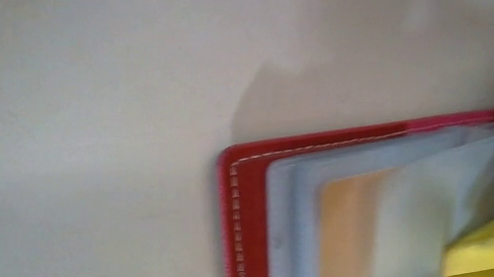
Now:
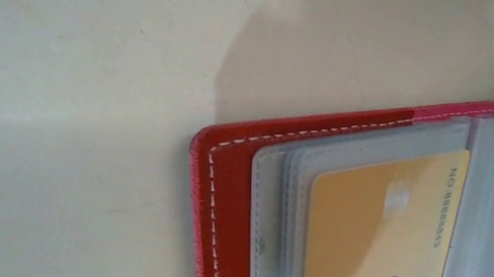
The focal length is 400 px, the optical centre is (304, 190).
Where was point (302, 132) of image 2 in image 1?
[308, 147]
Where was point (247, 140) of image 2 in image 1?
[262, 155]
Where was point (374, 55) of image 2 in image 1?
[368, 77]
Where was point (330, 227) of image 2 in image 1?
[335, 226]
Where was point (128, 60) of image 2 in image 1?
[165, 96]
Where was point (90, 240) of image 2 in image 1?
[138, 238]
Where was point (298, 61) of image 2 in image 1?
[301, 87]
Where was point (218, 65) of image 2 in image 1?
[235, 95]
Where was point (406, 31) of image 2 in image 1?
[396, 55]
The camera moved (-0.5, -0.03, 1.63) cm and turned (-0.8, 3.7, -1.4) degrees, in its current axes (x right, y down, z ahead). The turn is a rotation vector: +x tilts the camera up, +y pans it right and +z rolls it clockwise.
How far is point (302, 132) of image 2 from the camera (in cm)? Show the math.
In image 1: (308, 147)
Lens distortion: small
With the camera's turn undone = (308, 147) rotated by (0.8, -3.7, 1.4) degrees = (283, 141)
Parallax in x = 283 - 302 = -19 px
Pixels from centre = 283 - 304 = -21 px
Depth = (focal length * move right - pixels from centre * move ahead) / parallax = (400 * (-0.5) - (-21) * 1.63) / (-19) = (-200 - (-34.23)) / (-19) = -165.77 / (-19) = 8.7 cm
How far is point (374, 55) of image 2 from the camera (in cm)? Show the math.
In image 1: (368, 77)
Lens distortion: small
With the camera's turn undone = (368, 77) rotated by (0.8, -3.7, 1.4) degrees = (345, 73)
Parallax in x = 345 - 374 = -29 px
Pixels from centre = 345 - 304 = 41 px
Depth = (focal length * move right - pixels from centre * move ahead) / parallax = (400 * (-0.5) - 41 * 1.63) / (-29) = (-200 - 66.83) / (-29) = -266.83 / (-29) = 9.2 cm
